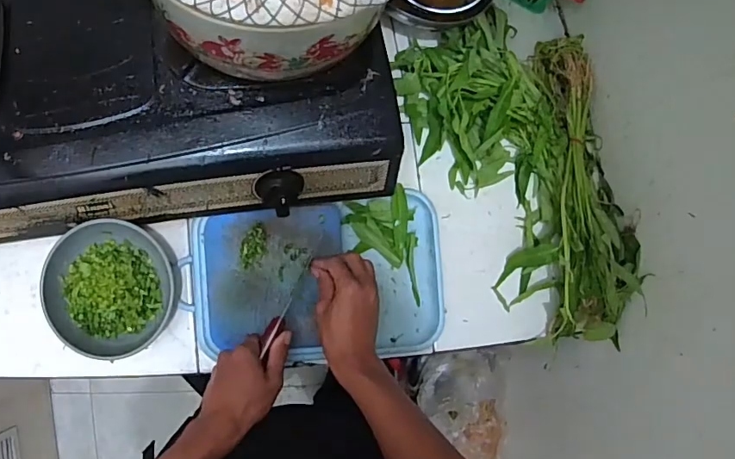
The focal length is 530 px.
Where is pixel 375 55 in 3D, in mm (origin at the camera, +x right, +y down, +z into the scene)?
(16, -195, 581)

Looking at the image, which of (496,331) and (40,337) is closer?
(40,337)

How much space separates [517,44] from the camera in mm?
773

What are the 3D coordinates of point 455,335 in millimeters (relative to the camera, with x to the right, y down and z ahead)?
(121, 137, 694)

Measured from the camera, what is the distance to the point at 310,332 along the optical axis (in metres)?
0.625

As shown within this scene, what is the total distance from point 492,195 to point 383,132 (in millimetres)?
220

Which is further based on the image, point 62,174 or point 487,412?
point 487,412

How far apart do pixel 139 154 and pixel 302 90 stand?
0.189 m

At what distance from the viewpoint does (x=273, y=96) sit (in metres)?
0.555

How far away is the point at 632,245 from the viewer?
0.691m

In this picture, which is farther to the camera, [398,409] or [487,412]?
[487,412]

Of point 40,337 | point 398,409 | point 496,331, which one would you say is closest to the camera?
point 398,409

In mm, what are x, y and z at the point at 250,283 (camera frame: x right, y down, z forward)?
(-140, 65, 623)

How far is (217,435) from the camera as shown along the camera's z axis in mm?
474

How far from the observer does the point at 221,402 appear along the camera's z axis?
1.654 feet

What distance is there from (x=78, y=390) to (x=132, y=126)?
3.593 ft

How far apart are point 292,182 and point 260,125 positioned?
0.075 metres

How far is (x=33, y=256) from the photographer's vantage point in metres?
0.595

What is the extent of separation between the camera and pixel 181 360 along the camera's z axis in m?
0.626

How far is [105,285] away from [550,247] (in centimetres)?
56.8

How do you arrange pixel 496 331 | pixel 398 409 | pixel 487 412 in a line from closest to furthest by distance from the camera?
pixel 398 409 < pixel 496 331 < pixel 487 412

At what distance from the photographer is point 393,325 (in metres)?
0.671

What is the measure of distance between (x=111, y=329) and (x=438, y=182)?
0.463 metres
